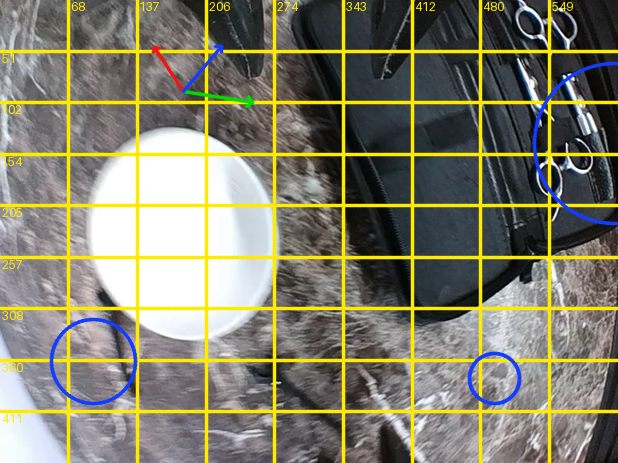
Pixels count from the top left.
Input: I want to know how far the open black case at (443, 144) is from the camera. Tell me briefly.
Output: Somewhere near 187 millimeters.
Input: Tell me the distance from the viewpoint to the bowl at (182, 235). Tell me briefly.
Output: Roughly 165 millimeters.
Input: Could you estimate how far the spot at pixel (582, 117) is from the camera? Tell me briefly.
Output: Depth: 178 millimeters.
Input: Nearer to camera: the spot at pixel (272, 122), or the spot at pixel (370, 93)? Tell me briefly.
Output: the spot at pixel (370, 93)
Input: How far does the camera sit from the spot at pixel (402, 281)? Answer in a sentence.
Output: Its depth is about 186 millimeters.
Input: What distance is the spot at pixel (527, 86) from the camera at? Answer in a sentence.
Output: It's about 181 millimeters away.
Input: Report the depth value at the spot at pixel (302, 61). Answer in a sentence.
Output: The spot at pixel (302, 61) sits about 205 millimeters away.
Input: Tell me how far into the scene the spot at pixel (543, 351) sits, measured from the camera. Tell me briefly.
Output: Maybe 223 millimeters.
